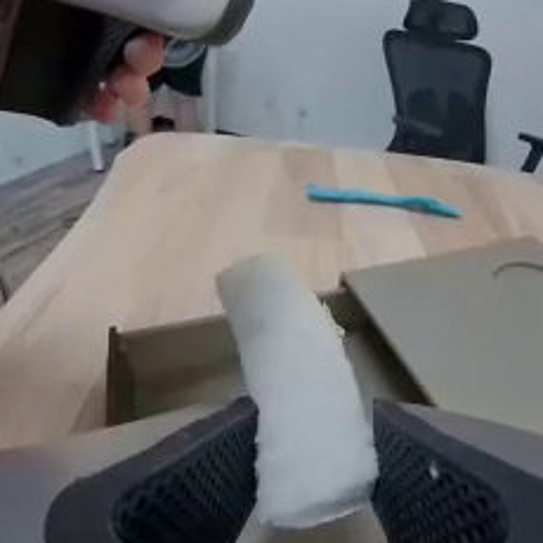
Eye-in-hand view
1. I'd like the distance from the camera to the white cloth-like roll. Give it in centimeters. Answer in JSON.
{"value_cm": 10.6}
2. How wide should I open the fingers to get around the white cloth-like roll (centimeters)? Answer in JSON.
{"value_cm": 3.3}
